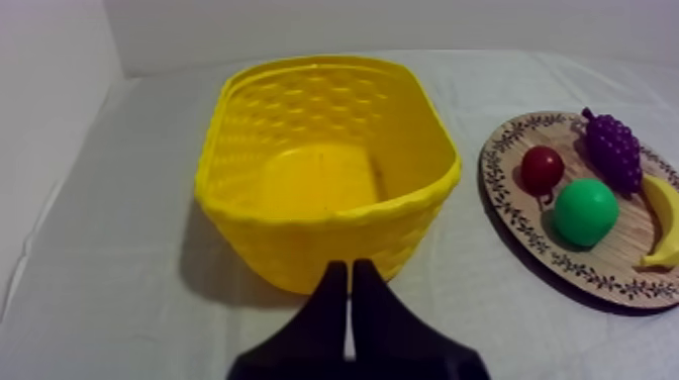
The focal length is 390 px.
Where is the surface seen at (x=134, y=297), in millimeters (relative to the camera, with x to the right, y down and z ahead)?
(-189, 97, 317)

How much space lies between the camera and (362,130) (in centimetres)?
44.9

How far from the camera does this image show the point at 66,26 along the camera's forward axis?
430mm

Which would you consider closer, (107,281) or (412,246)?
(412,246)

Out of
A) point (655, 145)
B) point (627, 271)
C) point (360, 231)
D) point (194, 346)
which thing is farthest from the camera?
point (655, 145)

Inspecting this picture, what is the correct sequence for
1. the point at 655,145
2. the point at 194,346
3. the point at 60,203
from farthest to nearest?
the point at 655,145, the point at 60,203, the point at 194,346

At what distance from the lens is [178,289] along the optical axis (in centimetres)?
32.4

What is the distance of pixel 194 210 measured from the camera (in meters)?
0.394

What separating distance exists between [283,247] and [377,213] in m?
0.065

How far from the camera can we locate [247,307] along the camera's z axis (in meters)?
0.312

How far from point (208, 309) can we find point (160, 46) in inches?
20.31

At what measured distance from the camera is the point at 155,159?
462 mm

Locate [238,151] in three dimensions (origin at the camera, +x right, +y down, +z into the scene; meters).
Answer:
(-0.100, -0.042, 0.380)

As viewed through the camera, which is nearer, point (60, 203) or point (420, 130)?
point (420, 130)

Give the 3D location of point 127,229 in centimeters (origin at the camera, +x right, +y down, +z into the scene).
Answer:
(-22.8, 4.0, 37.6)

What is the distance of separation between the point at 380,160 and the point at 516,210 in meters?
0.160

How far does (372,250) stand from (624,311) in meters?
0.259

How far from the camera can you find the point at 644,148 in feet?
1.454

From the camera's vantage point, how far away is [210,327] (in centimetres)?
29.7

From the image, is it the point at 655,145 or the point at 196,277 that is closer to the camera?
the point at 196,277

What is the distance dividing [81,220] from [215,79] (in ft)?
1.077

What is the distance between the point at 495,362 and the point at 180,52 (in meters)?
0.665

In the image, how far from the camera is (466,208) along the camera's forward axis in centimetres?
39.1
